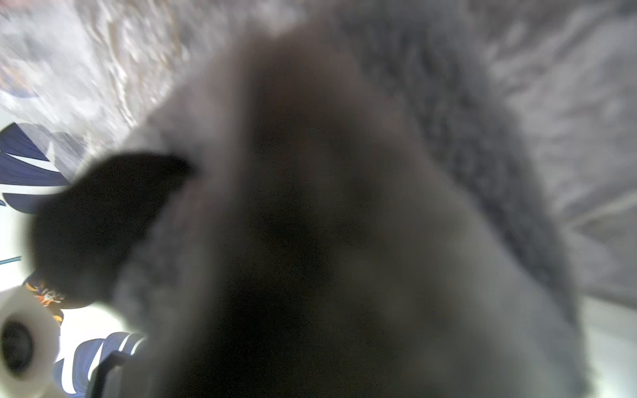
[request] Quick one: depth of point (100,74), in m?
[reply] Approximately 0.08 m
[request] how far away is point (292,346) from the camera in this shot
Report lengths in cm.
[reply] Approximately 5 cm
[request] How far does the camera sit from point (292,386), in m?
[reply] Approximately 0.05 m
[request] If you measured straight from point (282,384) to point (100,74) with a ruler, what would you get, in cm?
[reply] Approximately 11 cm
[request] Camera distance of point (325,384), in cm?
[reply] Approximately 5 cm
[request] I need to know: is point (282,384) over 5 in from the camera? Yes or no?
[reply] No
